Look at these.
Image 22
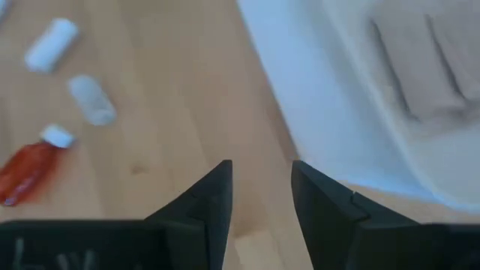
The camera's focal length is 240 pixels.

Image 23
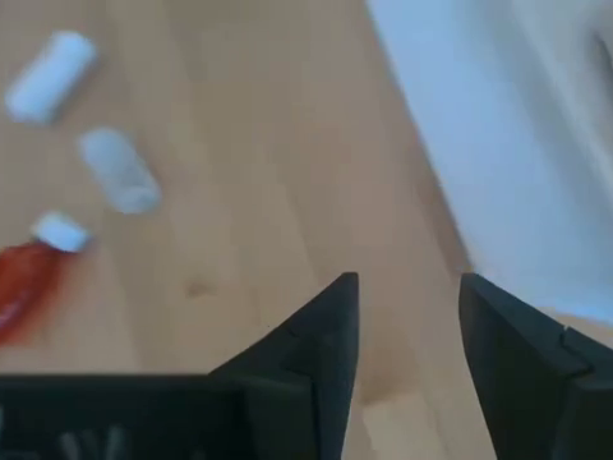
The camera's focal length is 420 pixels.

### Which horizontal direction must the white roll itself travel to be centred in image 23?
Right.

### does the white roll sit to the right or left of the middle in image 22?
Left.

